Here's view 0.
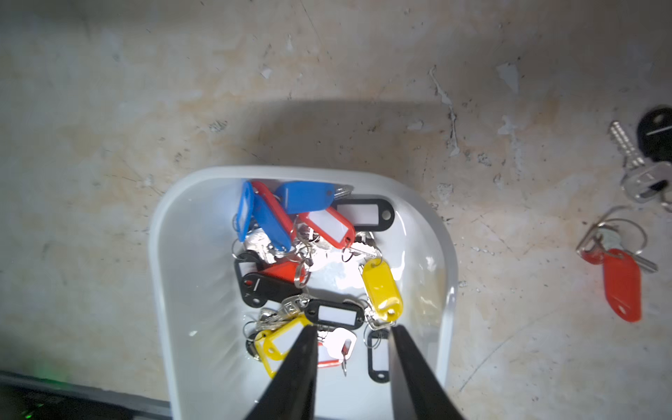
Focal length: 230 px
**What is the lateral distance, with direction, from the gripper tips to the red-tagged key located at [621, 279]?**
Seen from the wrist camera, the red-tagged key located at [621, 279] is offset from the fingertips by 187 millimetres right.

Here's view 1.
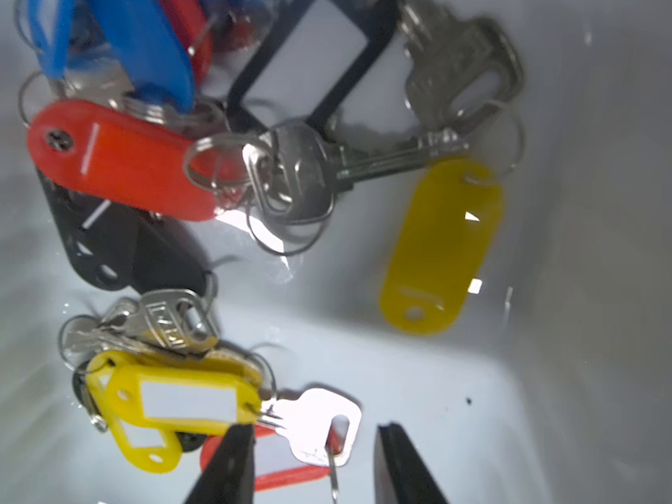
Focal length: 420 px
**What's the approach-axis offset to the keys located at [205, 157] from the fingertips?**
Moving straight along its axis, the tool tip reaches the level of the keys located at [205, 157] after 33 millimetres.

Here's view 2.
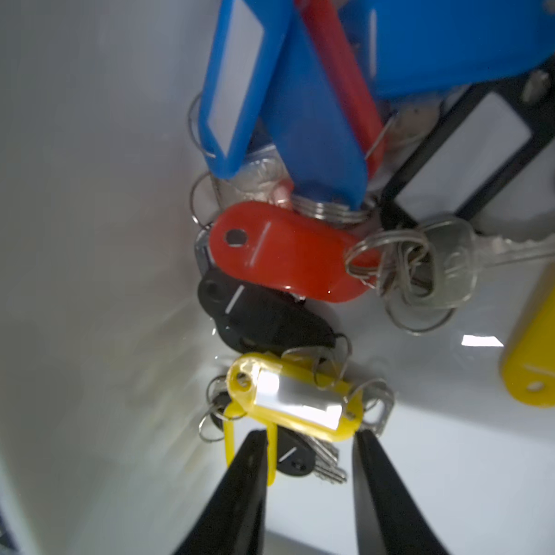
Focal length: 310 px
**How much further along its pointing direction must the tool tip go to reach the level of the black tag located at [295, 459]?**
The forward distance from the fingertips along the approach axis to the black tag located at [295, 459] is 17 millimetres.

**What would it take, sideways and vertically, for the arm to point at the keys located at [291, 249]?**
Depth aside, aligning with the keys located at [291, 249] needs a move of 2 millimetres left and 57 millimetres up.

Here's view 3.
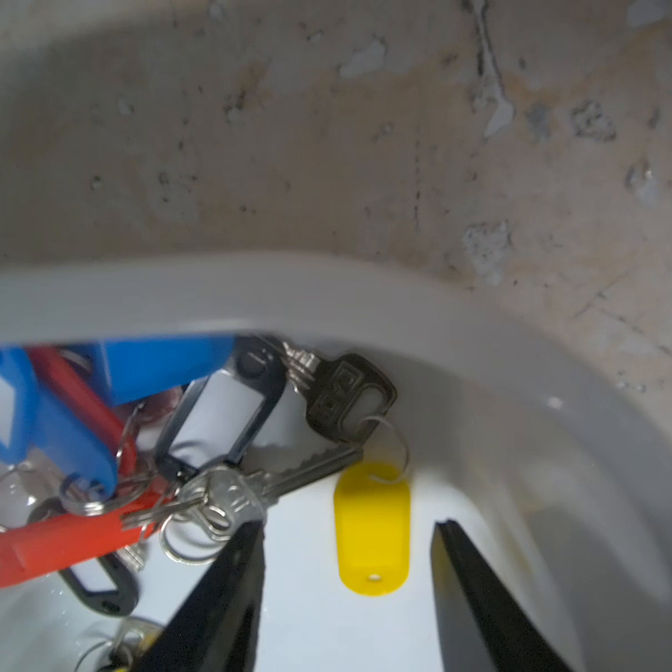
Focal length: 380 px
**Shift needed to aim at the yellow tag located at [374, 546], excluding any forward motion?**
The gripper is lined up with the yellow tag located at [374, 546] once it moves 11 millimetres right and 14 millimetres down.

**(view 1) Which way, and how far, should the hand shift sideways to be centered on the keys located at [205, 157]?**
With respect to the gripper tips, the lateral displacement of the keys located at [205, 157] is 23 millimetres left.

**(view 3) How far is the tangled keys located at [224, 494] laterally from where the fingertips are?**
I need to move sideways to line up with the tangled keys located at [224, 494], and the move is 32 millimetres left.

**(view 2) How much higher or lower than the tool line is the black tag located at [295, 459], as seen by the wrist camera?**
To line the gripper up with the black tag located at [295, 459] in its own frame, it must move 30 millimetres down.

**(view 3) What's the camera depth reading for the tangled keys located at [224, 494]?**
As far as I can tell, the tangled keys located at [224, 494] are 111 millimetres from the camera.

